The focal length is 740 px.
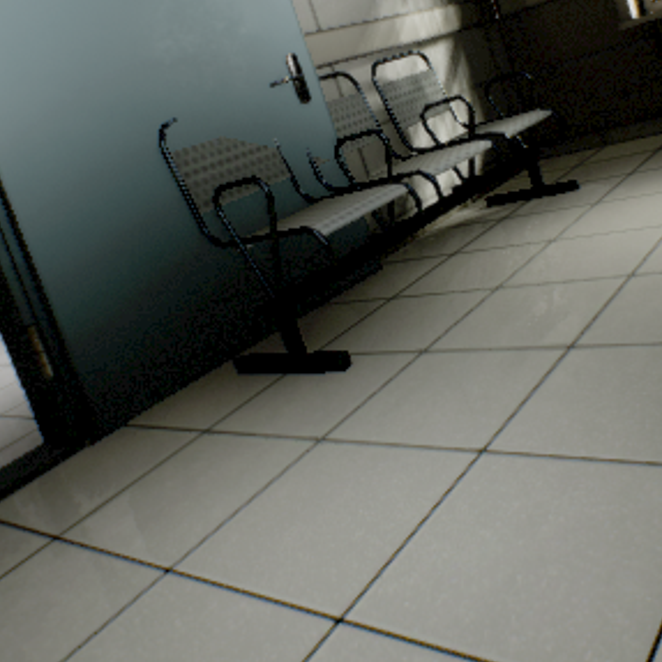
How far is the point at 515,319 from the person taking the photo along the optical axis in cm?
233

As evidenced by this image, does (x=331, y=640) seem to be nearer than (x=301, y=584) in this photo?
Yes

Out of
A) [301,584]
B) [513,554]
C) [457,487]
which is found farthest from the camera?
[457,487]

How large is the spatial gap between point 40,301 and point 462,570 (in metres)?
1.71

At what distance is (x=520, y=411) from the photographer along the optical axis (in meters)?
1.78

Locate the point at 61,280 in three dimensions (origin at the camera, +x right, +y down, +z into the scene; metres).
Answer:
(-0.87, -0.19, 2.47)

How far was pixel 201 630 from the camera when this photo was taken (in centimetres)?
147

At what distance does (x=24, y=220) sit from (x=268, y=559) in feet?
4.61

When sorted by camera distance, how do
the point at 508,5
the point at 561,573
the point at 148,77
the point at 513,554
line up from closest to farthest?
the point at 561,573 → the point at 513,554 → the point at 148,77 → the point at 508,5

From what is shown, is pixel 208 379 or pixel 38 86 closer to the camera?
pixel 38 86

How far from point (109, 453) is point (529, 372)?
136 centimetres

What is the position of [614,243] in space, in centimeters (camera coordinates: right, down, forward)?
(106, -34, 268)

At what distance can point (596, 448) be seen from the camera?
1.53 metres

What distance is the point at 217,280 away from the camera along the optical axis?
285 centimetres

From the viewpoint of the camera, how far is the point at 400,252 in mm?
3760

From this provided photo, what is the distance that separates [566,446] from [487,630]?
0.49 metres

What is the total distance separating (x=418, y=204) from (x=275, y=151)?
70 cm

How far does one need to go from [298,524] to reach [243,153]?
1.67 metres

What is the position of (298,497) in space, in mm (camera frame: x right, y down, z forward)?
(-67, 353, 1793)

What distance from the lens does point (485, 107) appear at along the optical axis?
4.55 meters

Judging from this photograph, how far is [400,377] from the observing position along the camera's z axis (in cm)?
223

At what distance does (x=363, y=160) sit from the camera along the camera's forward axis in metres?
3.69

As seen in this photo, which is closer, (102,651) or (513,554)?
(513,554)
